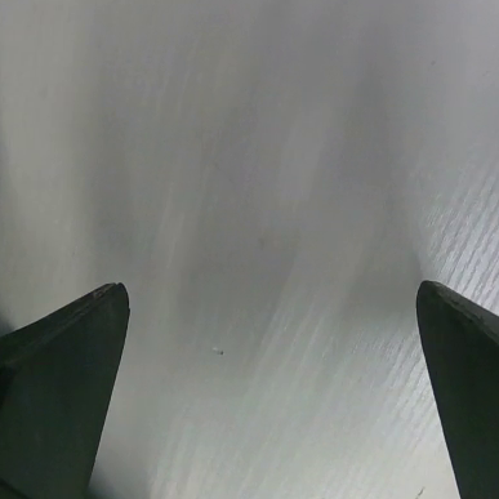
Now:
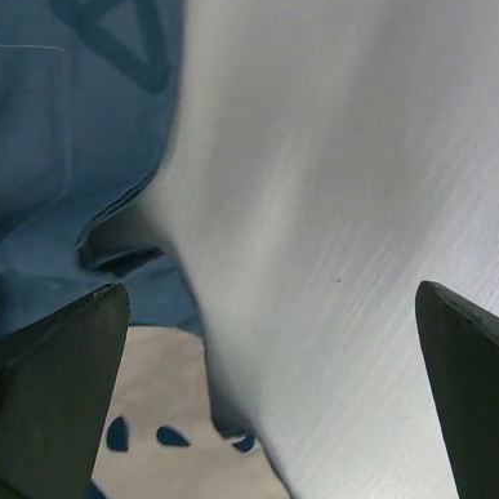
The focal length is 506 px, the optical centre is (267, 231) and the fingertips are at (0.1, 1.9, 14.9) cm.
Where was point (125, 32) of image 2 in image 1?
out of view
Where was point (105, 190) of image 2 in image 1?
out of view
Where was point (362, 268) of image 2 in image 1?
[248, 333]
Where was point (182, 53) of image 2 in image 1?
out of view
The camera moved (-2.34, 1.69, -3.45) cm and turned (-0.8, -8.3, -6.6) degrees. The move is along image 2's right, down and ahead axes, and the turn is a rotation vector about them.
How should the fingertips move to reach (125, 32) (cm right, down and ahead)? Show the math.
Match in image 1: out of view, so can't triangulate
Estimated depth ≈ 19.1 cm
Right of the camera = (x − centre x) × depth ÷ focal length = (125 − 267) × 19.1 ÷ 506 = -5.4 cm
Down from the camera = (y − centre y) × depth ÷ focal length = (32 − 231) × 19.1 ÷ 506 = -7.5 cm
From the fingertips = (right, down, depth) − fingertips = (-5.4, -7.5, 19.1) − (0.1, 1.9, 14.9) = (-5.5, -9.4, 4.2) cm
Between the fingers? no
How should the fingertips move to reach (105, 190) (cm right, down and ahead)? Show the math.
Match in image 1: out of view, so can't triangulate
Estimated depth ≈ 20.2 cm
Right of the camera = (x − centre x) × depth ÷ focal length = (105 − 267) × 20.2 ÷ 506 = -6.5 cm
Down from the camera = (y − centre y) × depth ÷ focal length = (190 − 231) × 20.2 ÷ 506 = -1.6 cm
From the fingertips = (right, down, depth) − fingertips = (-6.5, -1.6, 20.2) − (0.1, 1.9, 14.9) = (-6.6, -3.5, 5.3) cm
Between the fingers? no
